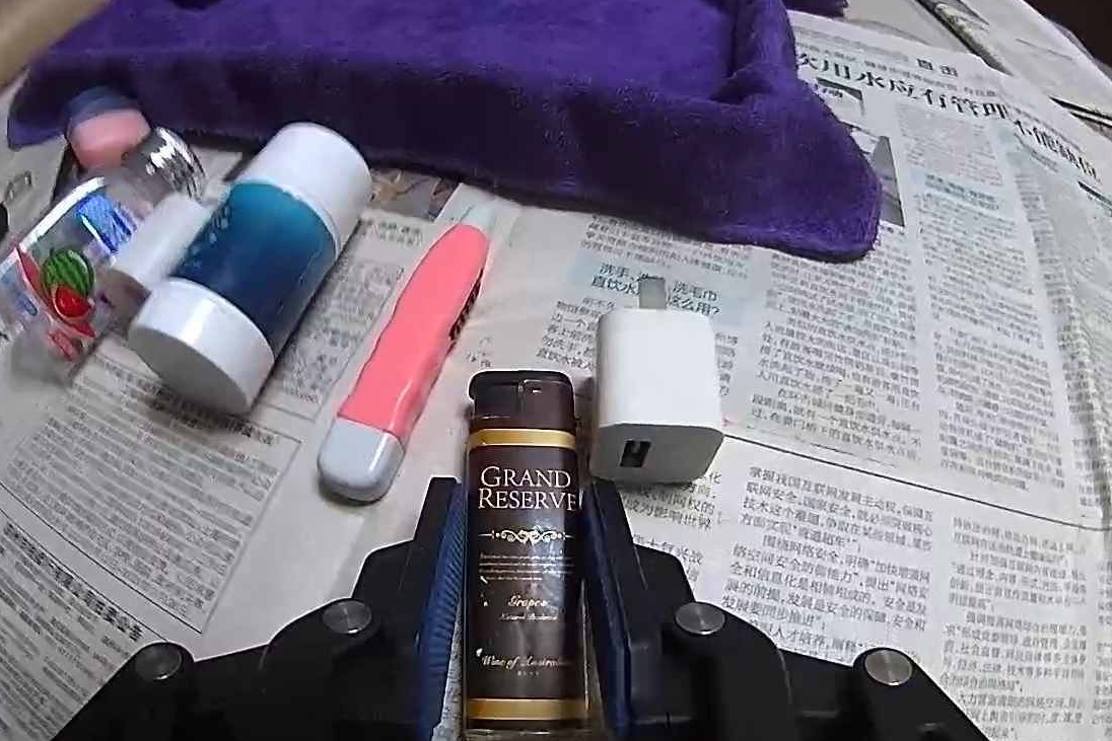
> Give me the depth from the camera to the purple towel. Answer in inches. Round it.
9 inches
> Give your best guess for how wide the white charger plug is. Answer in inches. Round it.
1 inch
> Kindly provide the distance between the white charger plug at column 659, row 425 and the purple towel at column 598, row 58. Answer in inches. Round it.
7 inches
